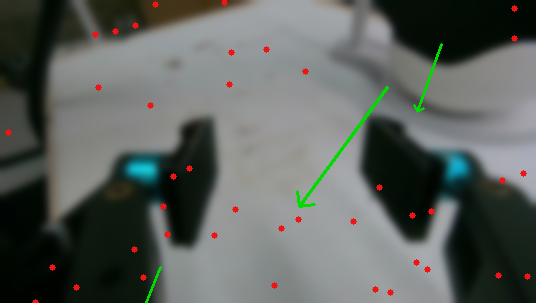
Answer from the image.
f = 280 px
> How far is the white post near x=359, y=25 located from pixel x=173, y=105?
25.4 cm
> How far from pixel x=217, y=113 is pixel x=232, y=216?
14.1 cm
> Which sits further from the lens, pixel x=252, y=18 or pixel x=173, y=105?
Pixel x=252, y=18
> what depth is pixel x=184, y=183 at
7.8 cm
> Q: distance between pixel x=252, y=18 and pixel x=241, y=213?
45.2 cm
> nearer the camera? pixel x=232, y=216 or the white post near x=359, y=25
Pixel x=232, y=216
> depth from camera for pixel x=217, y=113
30.9 cm
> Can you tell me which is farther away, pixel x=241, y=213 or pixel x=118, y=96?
Pixel x=118, y=96
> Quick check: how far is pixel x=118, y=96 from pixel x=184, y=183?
34.1 cm
